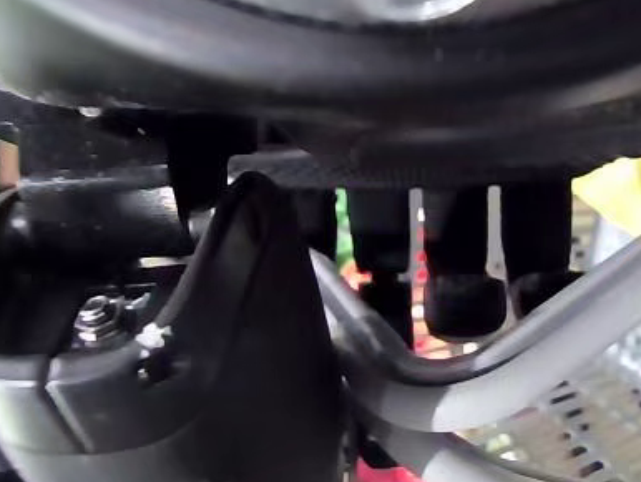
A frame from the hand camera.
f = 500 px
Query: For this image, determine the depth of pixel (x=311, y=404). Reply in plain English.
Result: The z-distance from the camera to pixel (x=311, y=404) is 75 millimeters.
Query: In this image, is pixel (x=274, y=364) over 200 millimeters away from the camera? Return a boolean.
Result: false
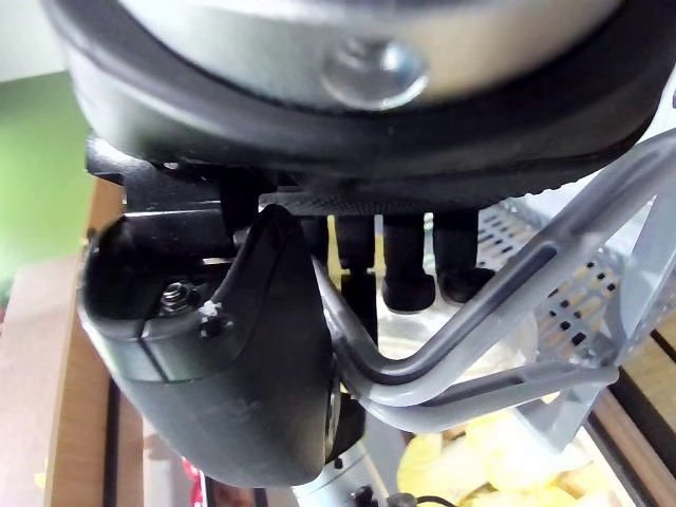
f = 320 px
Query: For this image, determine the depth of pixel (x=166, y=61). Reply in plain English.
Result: The z-distance from the camera to pixel (x=166, y=61) is 41 millimeters.
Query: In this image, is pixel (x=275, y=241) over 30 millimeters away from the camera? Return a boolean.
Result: true
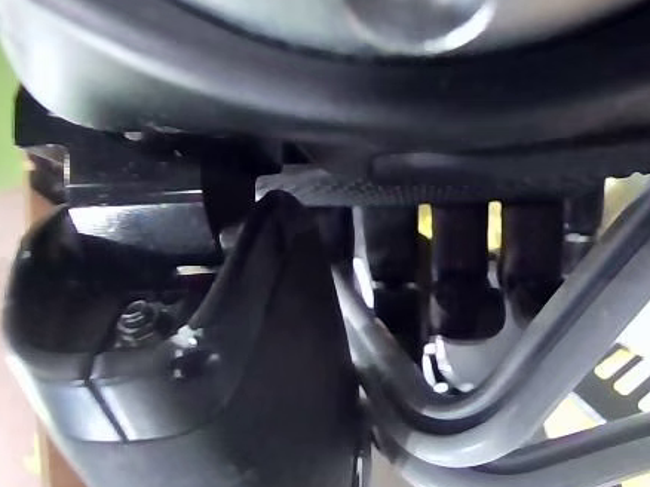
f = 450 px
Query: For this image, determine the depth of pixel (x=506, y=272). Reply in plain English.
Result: The z-distance from the camera to pixel (x=506, y=272) is 124 millimeters.
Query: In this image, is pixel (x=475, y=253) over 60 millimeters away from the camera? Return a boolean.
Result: true
